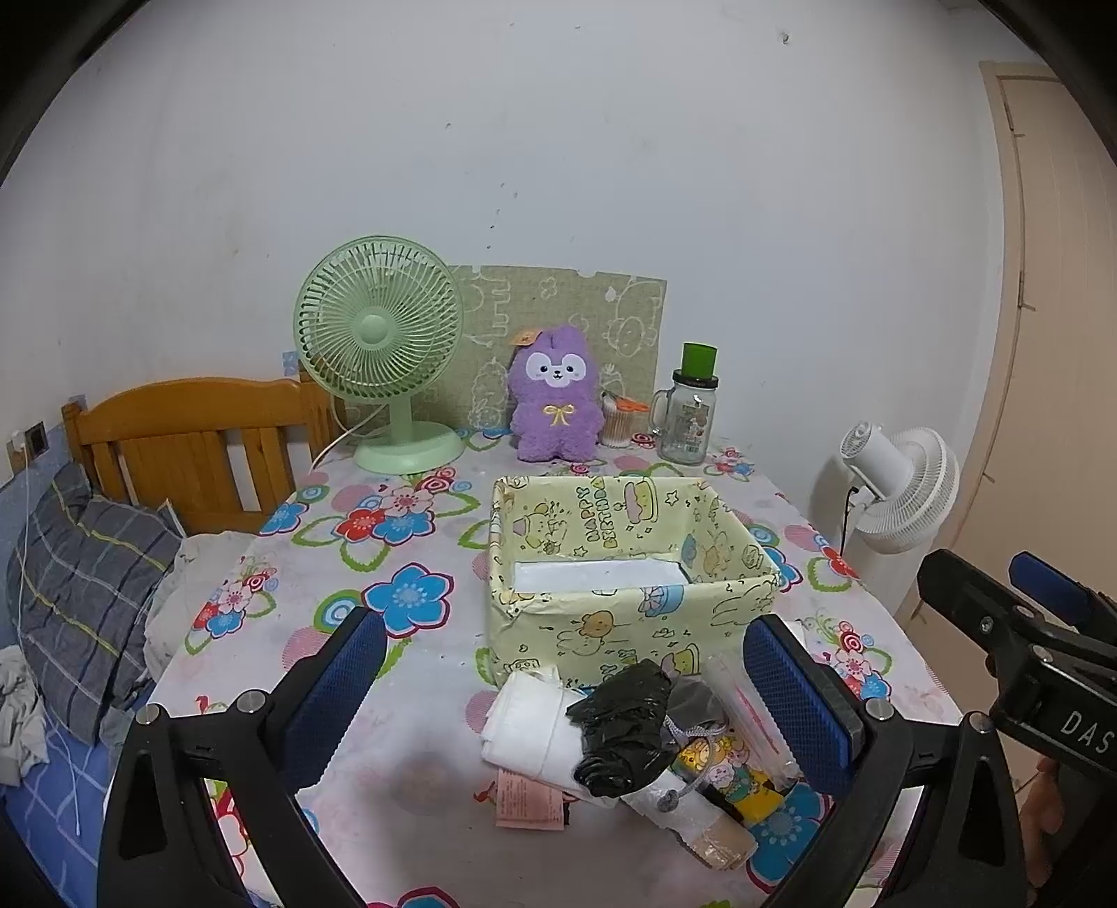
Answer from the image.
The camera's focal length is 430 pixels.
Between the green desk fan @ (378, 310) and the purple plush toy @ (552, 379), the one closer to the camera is the green desk fan.
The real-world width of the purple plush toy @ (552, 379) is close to 12.3 cm.
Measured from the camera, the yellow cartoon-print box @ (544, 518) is 38.2 cm away.
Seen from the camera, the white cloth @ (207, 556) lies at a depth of 49.6 cm.
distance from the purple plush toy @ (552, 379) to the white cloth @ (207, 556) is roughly 61.7 cm
